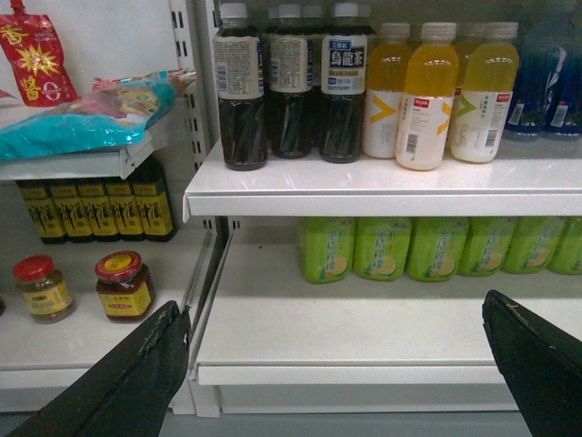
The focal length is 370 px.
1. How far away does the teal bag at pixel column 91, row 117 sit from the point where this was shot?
43.3 cm
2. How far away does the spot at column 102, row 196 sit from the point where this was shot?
78.4 cm
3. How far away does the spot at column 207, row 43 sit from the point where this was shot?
73.2 cm
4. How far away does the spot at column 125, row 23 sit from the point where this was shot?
68.3 cm
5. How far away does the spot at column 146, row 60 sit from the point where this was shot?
71.6 cm
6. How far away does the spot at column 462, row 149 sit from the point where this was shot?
54.0 cm
